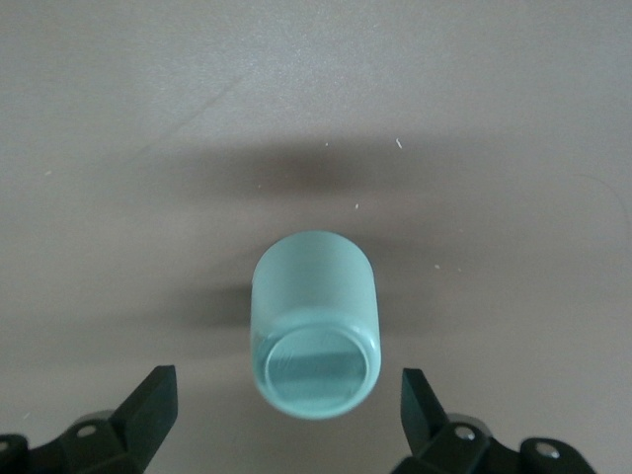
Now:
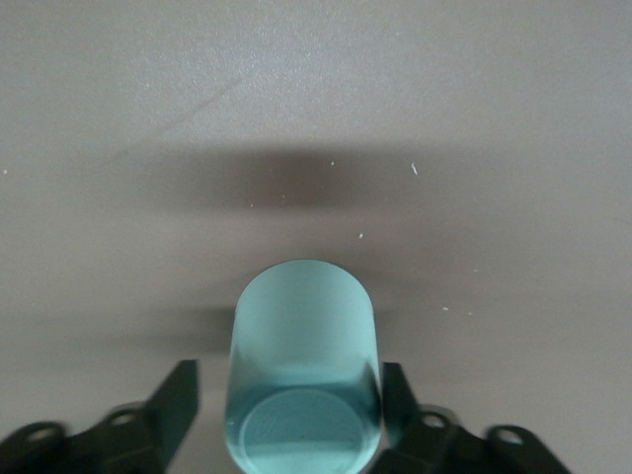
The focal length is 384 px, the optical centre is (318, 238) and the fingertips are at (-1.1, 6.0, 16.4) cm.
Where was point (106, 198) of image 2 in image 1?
[133, 190]
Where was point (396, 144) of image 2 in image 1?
[381, 123]
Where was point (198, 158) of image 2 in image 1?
[210, 148]
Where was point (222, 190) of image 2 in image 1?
[233, 175]
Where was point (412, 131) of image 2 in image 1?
[394, 111]
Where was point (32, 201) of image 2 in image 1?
[70, 197]
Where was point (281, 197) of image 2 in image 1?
[285, 178]
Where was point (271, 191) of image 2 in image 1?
[275, 173]
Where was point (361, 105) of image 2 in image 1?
[348, 91]
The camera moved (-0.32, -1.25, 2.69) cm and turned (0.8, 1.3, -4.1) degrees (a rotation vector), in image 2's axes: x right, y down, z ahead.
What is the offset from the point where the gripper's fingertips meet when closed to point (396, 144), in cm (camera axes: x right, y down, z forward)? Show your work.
Match in image 1: (381, 123)
Lens distortion: small
With the camera's turn undone = (381, 123) rotated by (-0.8, -1.3, 4.1) degrees = (380, 134)
Parallax in x = 380 − 396 = -16 px
Pixels from centre = 380 − 318 = 62 px
Depth = (focal length × move right − pixels from centre × move ahead) / parallax = (384 × (-0.32) − 62 × 2.69) / (-16) = (-122.88 − 166.78) / (-16) = -289.66 / (-16) = 18.1 cm
Right of the camera = (x − centre x) × depth / focal length = (396 − 318) × 18.1 / 384 = 3.7 cm
Down from the camera = (y − centre y) × depth / focal length = (144 − 238) × 18.1 / 384 = -4.4 cm
Offset = (right, down, depth) − fingertips = (3.7, -4.4, 18.1) − (-1.1, 6.0, 16.4) = (4.8, -10.4, 1.7) cm
Between the fingers? no
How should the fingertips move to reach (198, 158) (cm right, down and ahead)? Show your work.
Match in image 1: (210, 148)
Lens distortion: small
With the camera's turn undone = (210, 148) rotated by (-0.8, -1.3, 4.1) degrees = (207, 145)
Parallax in y = 145 − 158 = -13 px
Pixels from centre = 145 − 238 = -93 px
Depth = (focal length × move down − pixels from centre × move ahead) / parallax = (384 × (-1.25) − (-93) × 2.69) / (-13) = (-480 − (-250.17)) / (-13) = -229.83 / (-13) = 17.7 cm
Right of the camera = (x − centre x) × depth / focal length = (198 − 318) × 17.7 / 384 = -5.5 cm
Down from the camera = (y − centre y) × depth / focal length = (158 − 238) × 17.7 / 384 = -3.7 cm
Offset = (right, down, depth) − fingertips = (-5.5, -3.7, 17.7) − (-1.1, 6.0, 16.4) = (-4.4, -9.7, 1.3) cm
Between the fingers? no
